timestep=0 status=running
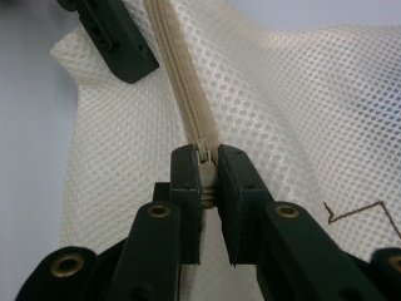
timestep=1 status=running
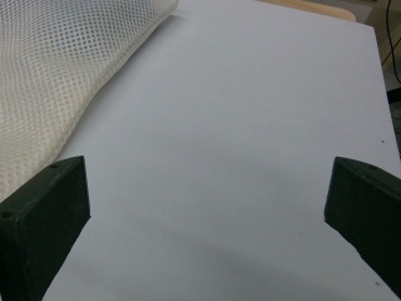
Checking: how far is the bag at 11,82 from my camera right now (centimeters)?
The camera is separated from the bag at 11,82 by 18.5 cm.

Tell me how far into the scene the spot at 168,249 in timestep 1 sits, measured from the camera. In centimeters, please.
Seen from the camera, the spot at 168,249 in timestep 1 lies at a depth of 13.3 cm.

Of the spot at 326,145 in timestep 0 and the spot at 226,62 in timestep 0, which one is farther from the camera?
For the spot at 226,62 in timestep 0 versus the spot at 326,145 in timestep 0, the deeper object is the spot at 326,145 in timestep 0.

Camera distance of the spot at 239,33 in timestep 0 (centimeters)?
The z-distance from the camera to the spot at 239,33 in timestep 0 is 19.6 cm.

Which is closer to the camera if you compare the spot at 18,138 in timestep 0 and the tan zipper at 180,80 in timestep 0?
The spot at 18,138 in timestep 0 and the tan zipper at 180,80 in timestep 0 differ in depth, and the closer of them is the tan zipper at 180,80 in timestep 0.

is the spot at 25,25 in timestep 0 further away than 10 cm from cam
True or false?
true

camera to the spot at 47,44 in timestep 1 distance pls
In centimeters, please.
The spot at 47,44 in timestep 1 sits 20.3 cm from the camera.

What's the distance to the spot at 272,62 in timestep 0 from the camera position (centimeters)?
Along the camera's viewing axis, the spot at 272,62 in timestep 0 is 19.5 cm out.

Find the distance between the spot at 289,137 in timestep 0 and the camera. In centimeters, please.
Relative to the camera, the spot at 289,137 in timestep 0 sits at a depth of 11.4 cm.

